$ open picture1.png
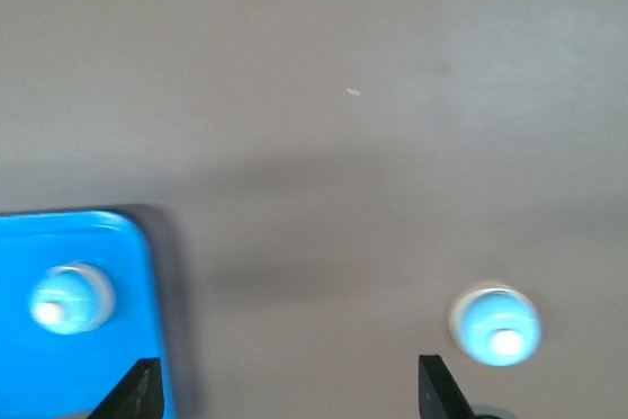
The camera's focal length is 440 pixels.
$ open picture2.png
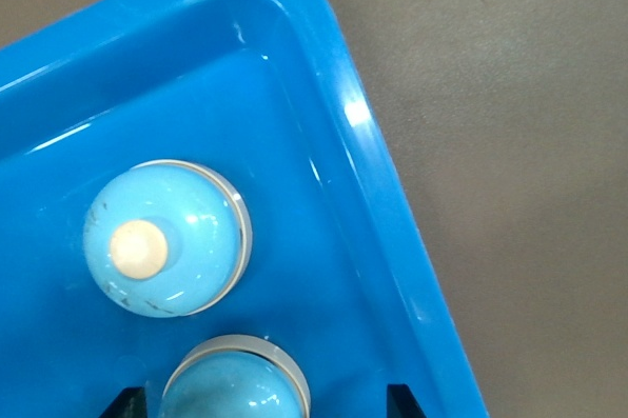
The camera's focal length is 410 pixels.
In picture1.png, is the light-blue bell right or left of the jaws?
Right.

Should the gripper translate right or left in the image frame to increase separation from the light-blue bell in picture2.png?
Right.

